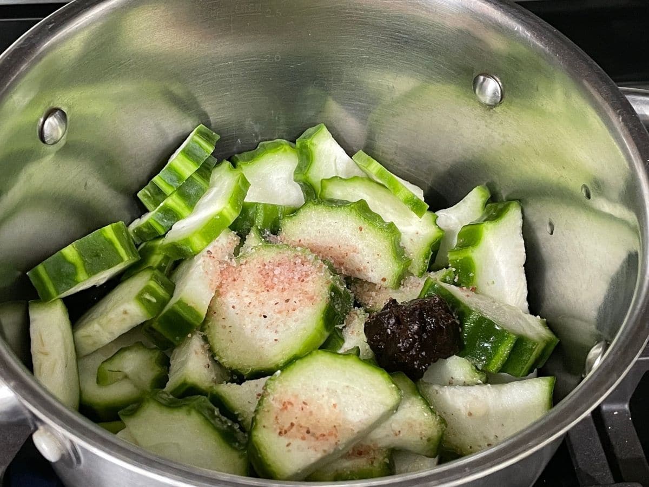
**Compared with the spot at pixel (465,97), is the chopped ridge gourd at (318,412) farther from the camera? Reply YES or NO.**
NO

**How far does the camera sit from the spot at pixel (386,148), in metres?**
Its depth is about 0.433 m.

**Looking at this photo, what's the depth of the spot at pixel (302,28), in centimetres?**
The camera is 39.9 cm from the spot at pixel (302,28).

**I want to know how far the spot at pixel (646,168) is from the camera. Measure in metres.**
It's roughly 0.338 m from the lens.

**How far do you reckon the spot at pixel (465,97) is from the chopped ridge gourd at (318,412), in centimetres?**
About 14.1 cm.

